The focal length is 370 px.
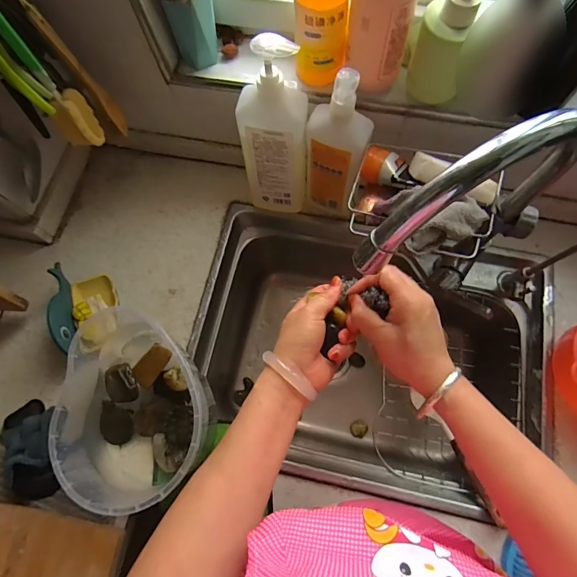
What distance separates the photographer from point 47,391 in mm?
602

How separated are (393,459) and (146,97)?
0.788m

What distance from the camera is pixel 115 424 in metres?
0.548

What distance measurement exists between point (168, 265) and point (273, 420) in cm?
40.7

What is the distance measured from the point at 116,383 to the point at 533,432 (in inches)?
24.43

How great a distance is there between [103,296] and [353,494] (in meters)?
0.505

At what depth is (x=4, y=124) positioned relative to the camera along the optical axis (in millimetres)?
553

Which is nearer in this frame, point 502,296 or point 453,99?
point 453,99

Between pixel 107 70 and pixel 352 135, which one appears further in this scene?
pixel 107 70

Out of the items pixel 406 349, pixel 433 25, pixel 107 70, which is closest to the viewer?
pixel 406 349

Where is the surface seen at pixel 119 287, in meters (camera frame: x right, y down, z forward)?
(-0.294, -0.003, 0.647)

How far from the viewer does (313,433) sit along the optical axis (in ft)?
2.402

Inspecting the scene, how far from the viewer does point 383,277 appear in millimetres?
367

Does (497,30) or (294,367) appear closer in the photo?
(294,367)

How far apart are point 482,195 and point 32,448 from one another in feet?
2.344

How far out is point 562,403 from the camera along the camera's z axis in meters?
0.557

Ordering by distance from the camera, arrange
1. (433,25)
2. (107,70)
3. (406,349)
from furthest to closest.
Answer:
(107,70)
(433,25)
(406,349)

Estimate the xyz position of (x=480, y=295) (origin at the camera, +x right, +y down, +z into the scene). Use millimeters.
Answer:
(335, 12, 646)

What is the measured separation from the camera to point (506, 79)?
47.7cm

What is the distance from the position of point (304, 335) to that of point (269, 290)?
1.503 ft

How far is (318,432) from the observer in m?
0.735

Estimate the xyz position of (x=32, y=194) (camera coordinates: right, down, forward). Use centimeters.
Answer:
(-41.4, -15.2, 59.9)

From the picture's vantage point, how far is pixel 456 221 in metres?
0.438
